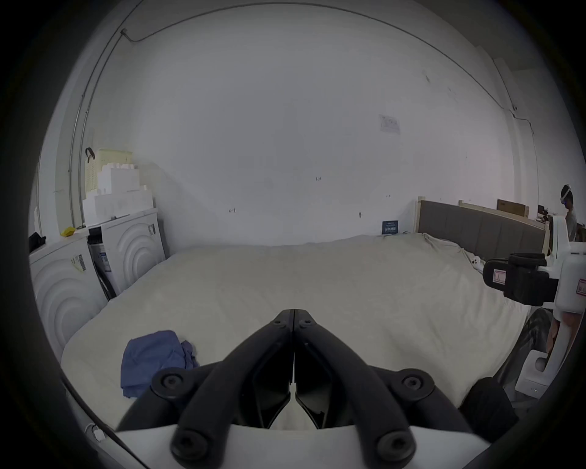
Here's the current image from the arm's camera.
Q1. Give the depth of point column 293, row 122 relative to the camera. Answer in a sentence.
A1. From the lens, point column 293, row 122 is about 1.107 metres away.

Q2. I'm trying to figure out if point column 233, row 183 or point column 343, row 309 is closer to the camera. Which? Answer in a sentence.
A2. Out of point column 233, row 183 and point column 343, row 309, closest to the camera is point column 343, row 309.

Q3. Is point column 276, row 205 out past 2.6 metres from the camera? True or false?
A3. False

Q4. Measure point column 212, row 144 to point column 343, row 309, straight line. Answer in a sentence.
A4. Measured point to point, point column 212, row 144 and point column 343, row 309 are 1.323 metres apart.

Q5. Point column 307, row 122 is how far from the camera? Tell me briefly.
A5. Point column 307, row 122 sits 1.117 metres from the camera.

